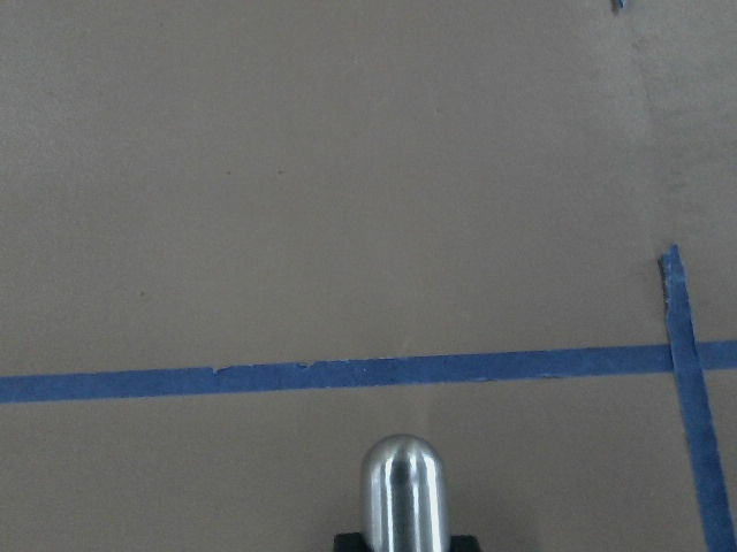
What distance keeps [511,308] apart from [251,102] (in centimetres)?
13.6

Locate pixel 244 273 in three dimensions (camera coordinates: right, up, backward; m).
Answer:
(-0.048, 0.002, -0.206)

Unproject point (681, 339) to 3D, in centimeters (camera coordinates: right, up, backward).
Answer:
(11.1, -2.2, -19.0)

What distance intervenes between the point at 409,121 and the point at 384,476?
0.450 ft

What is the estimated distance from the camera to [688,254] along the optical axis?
0.650 ft

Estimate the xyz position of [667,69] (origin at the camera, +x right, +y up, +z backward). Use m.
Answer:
(0.122, 0.086, -0.218)

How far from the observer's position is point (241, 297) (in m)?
0.204

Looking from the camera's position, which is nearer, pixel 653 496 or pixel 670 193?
pixel 653 496

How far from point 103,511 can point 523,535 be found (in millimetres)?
144

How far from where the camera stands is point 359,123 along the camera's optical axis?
220mm

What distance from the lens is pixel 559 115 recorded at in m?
0.216

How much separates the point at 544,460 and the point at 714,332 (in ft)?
0.252

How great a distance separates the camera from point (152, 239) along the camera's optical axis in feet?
0.694

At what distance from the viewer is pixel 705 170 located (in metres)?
0.206

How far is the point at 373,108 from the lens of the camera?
0.221m

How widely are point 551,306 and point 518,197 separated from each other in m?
0.044

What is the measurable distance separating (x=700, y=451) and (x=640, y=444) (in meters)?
0.020

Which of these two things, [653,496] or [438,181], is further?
[438,181]

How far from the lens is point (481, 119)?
21.7 centimetres

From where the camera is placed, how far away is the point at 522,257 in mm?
201

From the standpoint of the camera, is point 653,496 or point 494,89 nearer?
point 653,496
